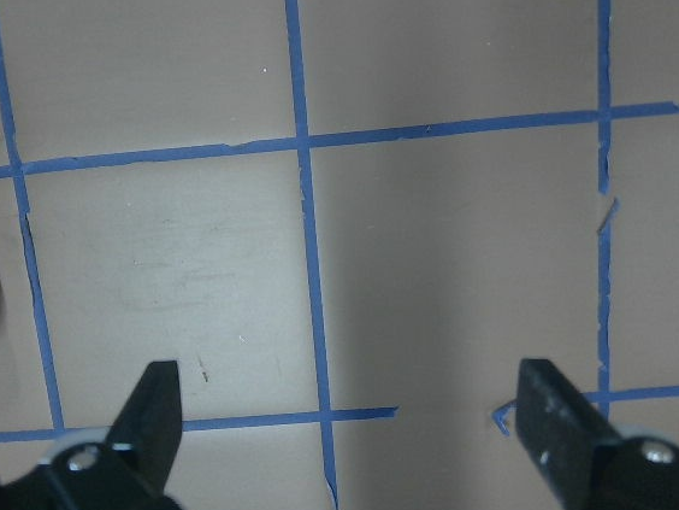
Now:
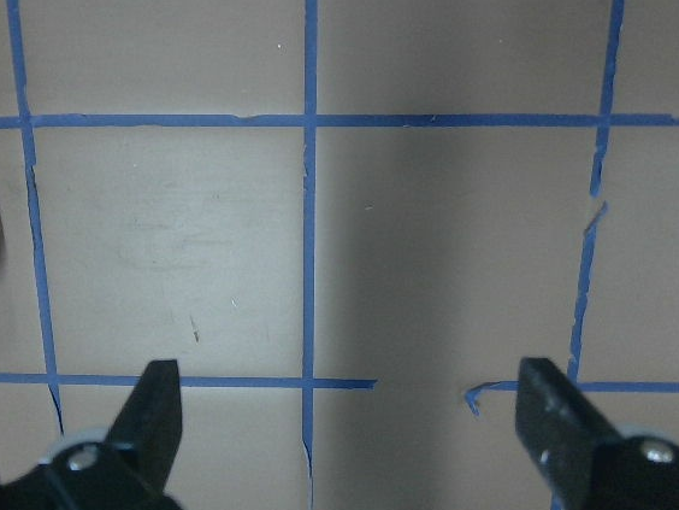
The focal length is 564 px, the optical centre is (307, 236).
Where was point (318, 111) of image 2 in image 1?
[310, 132]
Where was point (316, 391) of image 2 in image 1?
[334, 424]
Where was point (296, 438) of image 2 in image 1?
[319, 476]
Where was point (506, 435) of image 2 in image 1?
hidden
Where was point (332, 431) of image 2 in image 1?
[356, 465]
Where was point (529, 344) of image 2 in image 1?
[554, 354]
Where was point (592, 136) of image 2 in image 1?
[594, 132]
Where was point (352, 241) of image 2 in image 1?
[357, 262]
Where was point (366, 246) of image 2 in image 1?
[373, 266]
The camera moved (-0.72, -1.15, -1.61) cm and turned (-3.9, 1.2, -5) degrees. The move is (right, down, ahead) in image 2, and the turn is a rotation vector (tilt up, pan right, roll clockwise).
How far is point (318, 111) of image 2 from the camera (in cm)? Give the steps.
In image 1: (310, 132)
Lens distortion: small
Without the rotation = (310, 132) rotated by (3.9, -1.2, 5) degrees = (309, 92)
Disparity in y = 92 - 111 = -19 px
Pixels from centre = 92 - 236 = -144 px
Depth = (focal length * move down - pixels from centre * move ahead) / disparity = (564 * (-1.15) - (-144) * (-1.61)) / (-19) = (-648.6 - 231.84) / (-19) = -880.44 / (-19) = 46.3 cm
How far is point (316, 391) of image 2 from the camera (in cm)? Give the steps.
In image 1: (334, 424)
Lens distortion: small
Without the rotation = (334, 424) rotated by (3.9, -1.2, 5) degrees = (307, 383)
Disparity in x = 307 - 316 = -9 px, too small to triangulate
Depth: about 52.5 cm
